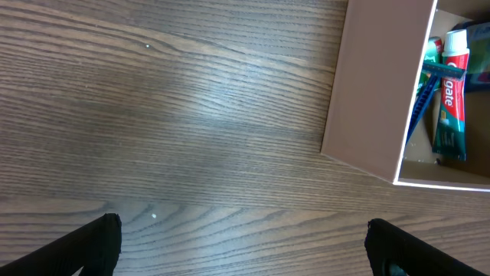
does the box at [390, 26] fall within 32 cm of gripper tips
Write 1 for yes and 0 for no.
1

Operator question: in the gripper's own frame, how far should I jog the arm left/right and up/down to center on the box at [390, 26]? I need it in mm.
Right by 117 mm; up by 66 mm

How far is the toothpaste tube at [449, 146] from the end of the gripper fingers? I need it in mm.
Around 312 mm

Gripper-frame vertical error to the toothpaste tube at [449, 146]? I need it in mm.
Down by 63 mm

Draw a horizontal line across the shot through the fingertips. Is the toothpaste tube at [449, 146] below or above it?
Above

